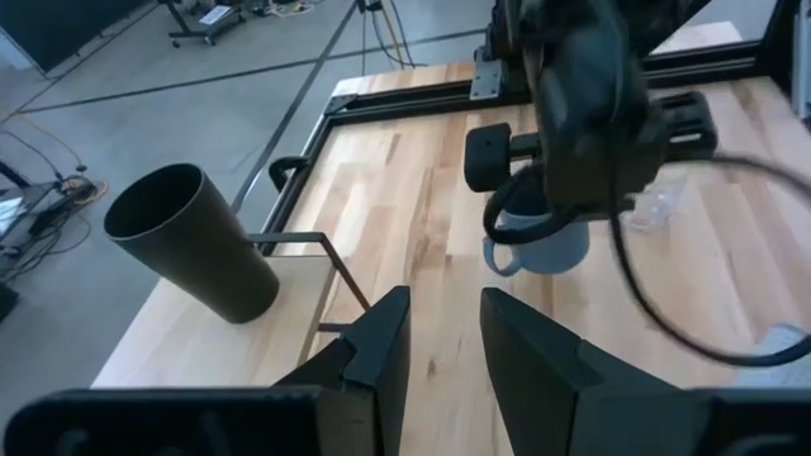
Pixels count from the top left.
* **L/R of the black cup located at x=170, y=221 w.r.t. gripper:** left
* **left or right from the jaws to the handle located at x=516, y=267:** right
* **fingers to the black cup located at x=170, y=221 forward along the gripper's pointing direction:** 15.5cm
